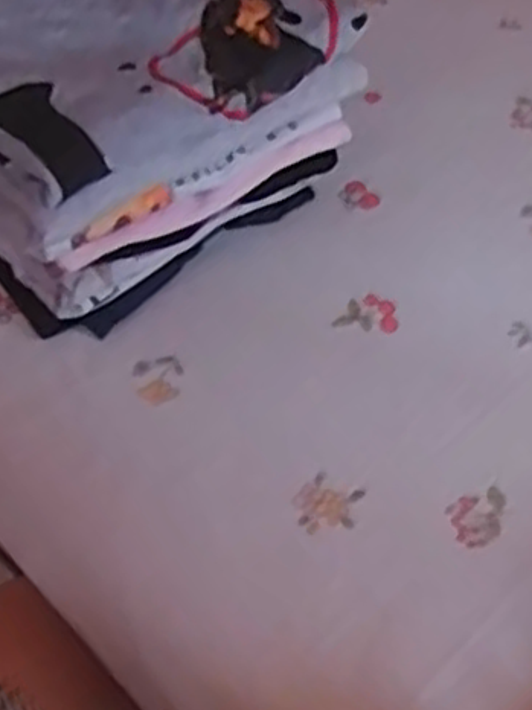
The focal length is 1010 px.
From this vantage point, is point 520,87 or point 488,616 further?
point 520,87

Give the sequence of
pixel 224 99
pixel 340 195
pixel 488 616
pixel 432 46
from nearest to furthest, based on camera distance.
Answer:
1. pixel 488 616
2. pixel 224 99
3. pixel 340 195
4. pixel 432 46

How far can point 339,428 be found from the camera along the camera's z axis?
0.561m

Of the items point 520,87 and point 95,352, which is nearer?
point 95,352

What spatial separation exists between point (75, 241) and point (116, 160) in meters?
0.051

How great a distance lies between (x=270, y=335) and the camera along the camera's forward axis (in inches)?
23.38

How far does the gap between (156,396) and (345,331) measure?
0.386 ft

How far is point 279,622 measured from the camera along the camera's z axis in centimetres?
51.2

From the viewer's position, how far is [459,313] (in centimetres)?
60.5

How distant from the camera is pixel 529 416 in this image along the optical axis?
0.566 meters

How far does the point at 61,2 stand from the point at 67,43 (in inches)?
1.60

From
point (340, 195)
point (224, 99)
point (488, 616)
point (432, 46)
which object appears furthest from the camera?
point (432, 46)

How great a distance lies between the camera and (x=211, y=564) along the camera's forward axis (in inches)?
20.73

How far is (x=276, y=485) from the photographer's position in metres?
0.545

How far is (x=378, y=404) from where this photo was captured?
0.572 m

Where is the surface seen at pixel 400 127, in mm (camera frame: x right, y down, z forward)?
(95, -161, 700)

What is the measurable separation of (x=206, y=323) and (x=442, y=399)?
0.145 metres

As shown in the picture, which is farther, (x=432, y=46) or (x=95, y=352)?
(x=432, y=46)

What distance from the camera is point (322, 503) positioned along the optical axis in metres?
0.539

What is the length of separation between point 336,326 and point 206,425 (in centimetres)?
9.9

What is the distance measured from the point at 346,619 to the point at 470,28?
0.468 meters

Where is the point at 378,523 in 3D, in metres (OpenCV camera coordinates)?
(0.059, 0.087, 0.534)

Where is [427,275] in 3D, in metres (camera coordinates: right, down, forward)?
(0.100, -0.050, 0.621)
